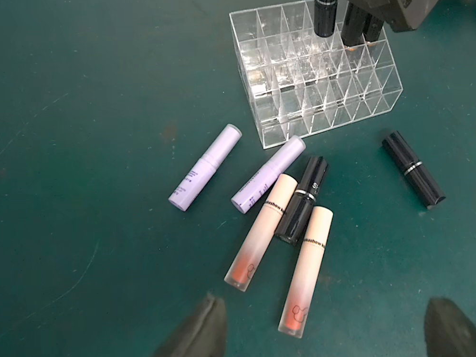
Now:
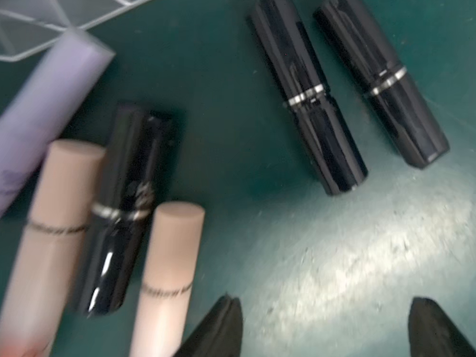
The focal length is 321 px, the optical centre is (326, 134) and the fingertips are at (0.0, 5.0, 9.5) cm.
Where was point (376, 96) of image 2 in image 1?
[409, 172]
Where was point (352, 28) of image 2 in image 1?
[398, 145]
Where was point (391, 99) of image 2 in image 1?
[416, 173]
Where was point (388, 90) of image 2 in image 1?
[414, 169]
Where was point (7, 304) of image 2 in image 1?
[248, 238]
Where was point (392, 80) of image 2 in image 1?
[415, 165]
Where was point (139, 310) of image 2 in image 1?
[302, 249]
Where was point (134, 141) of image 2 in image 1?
[313, 167]
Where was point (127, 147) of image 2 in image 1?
[312, 173]
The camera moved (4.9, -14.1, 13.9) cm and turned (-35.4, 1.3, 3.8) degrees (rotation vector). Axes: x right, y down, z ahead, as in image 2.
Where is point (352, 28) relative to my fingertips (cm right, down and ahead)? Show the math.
In image 1: (398, 145)
Lens distortion: small, but non-square pixels can throw off triangulation
Depth: about 12.6 cm
Right of the camera: about 1.0 cm
Down from the camera: about -3.9 cm
Offset = (right, down, depth) - fingertips = (1.0, -3.9, 12.6) - (0.0, 5.0, 9.5) = (1.0, -8.9, 3.1) cm
Between the fingers? no
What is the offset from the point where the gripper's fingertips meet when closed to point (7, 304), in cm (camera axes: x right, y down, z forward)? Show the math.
In image 1: (248, 238)
Lens distortion: small
Corrected for the turn = (248, 238) rotated by (35.4, -1.3, -3.8) degrees = (241, 39)
Shift in y = 39 - 304 = -265 px
Pixels from centre = 39 - 134 = -95 px
Depth = (focal length * move down - pixels from centre * move ahead) / shift = (321 * (-14.1) - (-95) * 13.9) / (-265) = (-4526.1 - (-1320.5)) / (-265) = -3205.6 / (-265) = 12.1 cm
Right of the camera: about -12.0 cm
Down from the camera: about 6.0 cm
Offset = (right, down, depth) - fingertips = (-12.0, 6.0, 12.1) - (0.0, 5.0, 9.5) = (-12.0, 1.0, 2.6) cm
Between the fingers? no
